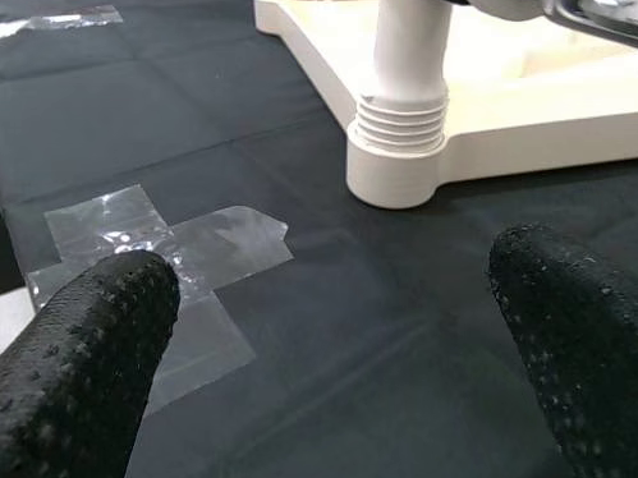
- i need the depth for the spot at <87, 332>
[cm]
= 6.8
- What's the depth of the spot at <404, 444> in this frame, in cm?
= 17.5
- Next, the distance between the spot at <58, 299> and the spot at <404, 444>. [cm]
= 13.3
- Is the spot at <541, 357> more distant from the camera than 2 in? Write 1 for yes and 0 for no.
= 1
